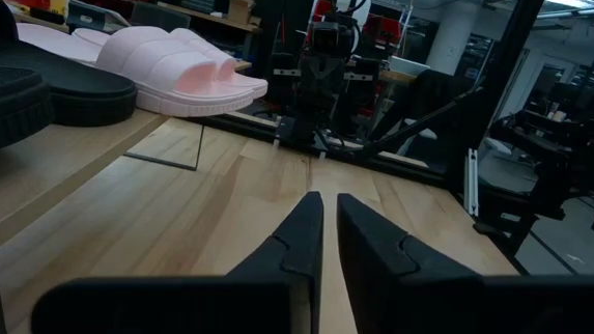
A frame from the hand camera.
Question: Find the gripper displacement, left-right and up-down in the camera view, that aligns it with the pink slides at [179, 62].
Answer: left by 12.4 centimeters, up by 2.8 centimeters

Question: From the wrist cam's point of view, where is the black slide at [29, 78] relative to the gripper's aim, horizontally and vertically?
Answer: left by 14.5 centimeters, up by 3.4 centimeters

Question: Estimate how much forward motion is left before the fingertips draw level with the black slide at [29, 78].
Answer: 7.1 centimeters

